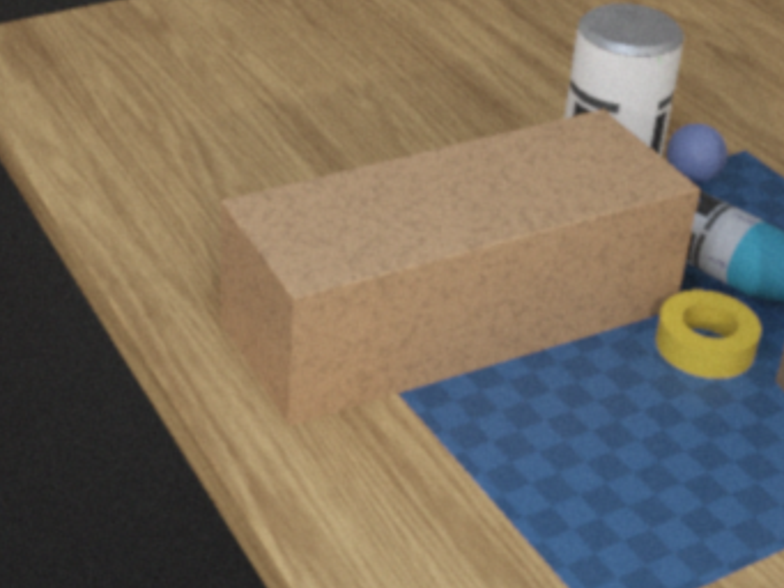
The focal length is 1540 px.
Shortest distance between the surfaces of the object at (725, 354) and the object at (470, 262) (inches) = 0.2
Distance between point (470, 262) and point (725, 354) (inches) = 6.4
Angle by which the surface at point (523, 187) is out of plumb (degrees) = 90
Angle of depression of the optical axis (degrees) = 38
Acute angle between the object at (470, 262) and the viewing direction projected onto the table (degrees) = 59
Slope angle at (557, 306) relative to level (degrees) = 90
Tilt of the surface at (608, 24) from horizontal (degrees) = 0
